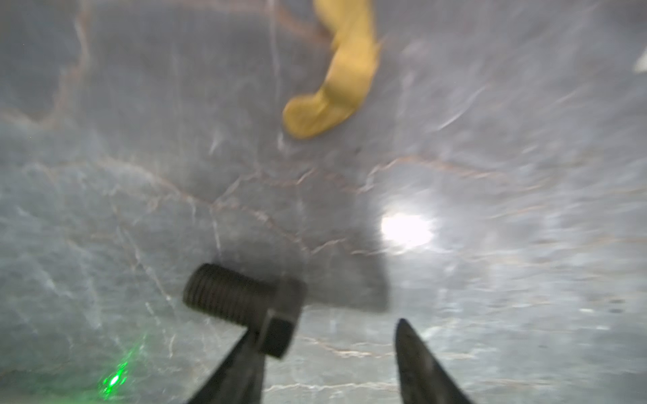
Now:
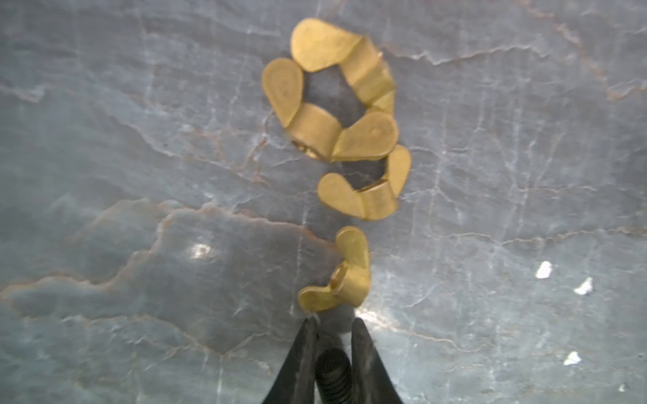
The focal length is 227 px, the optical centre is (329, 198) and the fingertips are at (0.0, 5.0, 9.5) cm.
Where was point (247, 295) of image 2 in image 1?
[220, 124]
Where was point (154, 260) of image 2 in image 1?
[90, 80]
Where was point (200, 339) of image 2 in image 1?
[180, 186]
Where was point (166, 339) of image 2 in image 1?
[143, 188]
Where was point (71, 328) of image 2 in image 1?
[36, 179]
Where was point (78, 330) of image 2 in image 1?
[44, 181]
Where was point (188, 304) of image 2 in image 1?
[153, 142]
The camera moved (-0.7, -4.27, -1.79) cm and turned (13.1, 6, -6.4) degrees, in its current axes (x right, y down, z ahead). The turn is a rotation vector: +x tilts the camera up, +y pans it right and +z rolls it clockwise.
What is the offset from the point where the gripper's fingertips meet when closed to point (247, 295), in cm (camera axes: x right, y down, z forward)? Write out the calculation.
In image 1: (220, 124)
Lens distortion: small
With the camera's turn undone = (220, 124) rotated by (-13.1, -6, 6.4) degrees = (202, 163)
Parallax in y = 163 − 295 = -132 px
Pixels from centre = 163 − 198 = -35 px
Depth = (focal length × move down − pixels from centre × move ahead) / parallax = (227 × (-4.27) − (-35) × (-1.79)) / (-132) = (-969.29 − 62.65) / (-132) = -1031.94 / (-132) = 7.8 cm
Right of the camera ≈ -2.8 cm
Down from the camera ≈ 3.1 cm
From the fingertips = (right, down, depth) − fingertips = (-2.8, 3.1, 7.8) − (0.0, 5.0, 9.5) = (-2.8, -1.9, -1.7) cm
Is that point where the fingertips would close? no
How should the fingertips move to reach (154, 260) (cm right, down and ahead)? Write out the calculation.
In image 1: (90, 80)
Lens distortion: small
With the camera's turn undone = (90, 80) rotated by (-13.1, -6, 6.4) degrees = (76, 104)
Parallax in y = 104 − 260 = -156 px
Pixels from centre = 104 − 198 = -94 px
Depth = (focal length × move down − pixels from centre × move ahead) / parallax = (227 × (-4.27) − (-94) × (-1.79)) / (-156) = (-969.29 − 168.26) / (-156) = -1137.55 / (-156) = 7.3 cm
Right of the camera = (x − centre x) × depth / focal length = (154 − 329) × 7.3 / 227 = -5.6 cm
Down from the camera = (y − centre y) × depth / focal length = (260 − 198) × 7.3 / 227 = 2.0 cm
From the fingertips = (right, down, depth) − fingertips = (-5.6, 2.0, 7.3) − (0.0, 5.0, 9.5) = (-5.6, -3.0, -2.2) cm
Is that point where the fingertips would close? no
